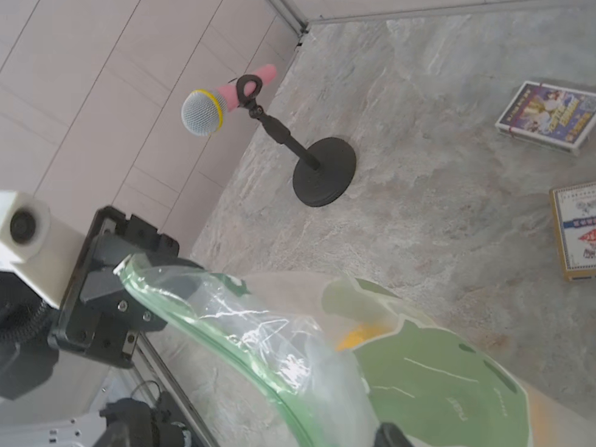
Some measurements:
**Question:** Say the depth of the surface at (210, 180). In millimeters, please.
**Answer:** About 905 mm from the camera.

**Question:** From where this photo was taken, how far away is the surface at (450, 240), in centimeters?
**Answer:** Looks like 52.7 cm.

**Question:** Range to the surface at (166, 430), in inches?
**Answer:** It's 24.0 in away.

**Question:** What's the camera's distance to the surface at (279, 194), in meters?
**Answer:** 0.738 m.

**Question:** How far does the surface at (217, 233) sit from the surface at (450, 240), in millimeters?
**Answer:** That's roughly 448 mm.

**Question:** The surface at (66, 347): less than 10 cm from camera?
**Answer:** no

